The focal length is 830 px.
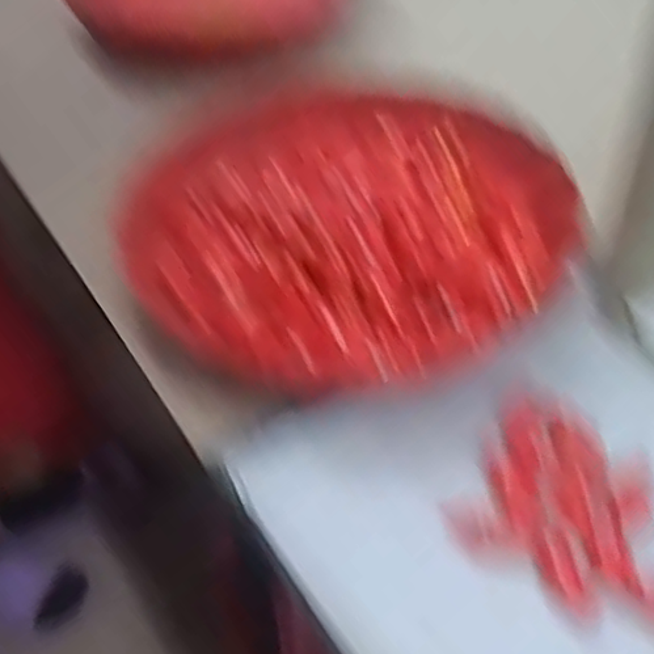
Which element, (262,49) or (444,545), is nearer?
(444,545)

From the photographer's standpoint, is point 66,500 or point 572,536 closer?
point 572,536

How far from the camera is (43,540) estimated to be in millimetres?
1166

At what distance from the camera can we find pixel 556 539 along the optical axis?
1.182 feet

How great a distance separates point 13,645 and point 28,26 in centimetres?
81.6

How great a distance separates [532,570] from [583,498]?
40 mm

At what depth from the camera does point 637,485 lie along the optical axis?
37.3 cm

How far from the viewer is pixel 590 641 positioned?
0.341 metres

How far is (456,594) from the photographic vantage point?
35.9 centimetres

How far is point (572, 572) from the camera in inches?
13.90

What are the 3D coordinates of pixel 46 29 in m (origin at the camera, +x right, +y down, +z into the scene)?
(-0.240, -0.254, 0.740)

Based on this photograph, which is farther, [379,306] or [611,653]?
[379,306]

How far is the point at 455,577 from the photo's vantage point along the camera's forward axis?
1.188 ft

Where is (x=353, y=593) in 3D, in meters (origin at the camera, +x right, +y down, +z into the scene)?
(0.012, 0.120, 0.364)

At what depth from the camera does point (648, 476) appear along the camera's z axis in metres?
0.374

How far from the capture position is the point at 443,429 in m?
0.396

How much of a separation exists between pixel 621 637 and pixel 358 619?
0.371 ft

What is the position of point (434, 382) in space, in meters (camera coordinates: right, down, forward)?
(0.054, 0.028, 0.411)

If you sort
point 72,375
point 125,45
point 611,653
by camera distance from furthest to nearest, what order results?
point 72,375, point 125,45, point 611,653

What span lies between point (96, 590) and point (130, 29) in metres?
0.765

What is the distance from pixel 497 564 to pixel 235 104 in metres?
0.342

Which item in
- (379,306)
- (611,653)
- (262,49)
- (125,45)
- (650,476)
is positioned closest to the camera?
(611,653)

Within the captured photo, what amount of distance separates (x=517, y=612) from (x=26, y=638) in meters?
0.976
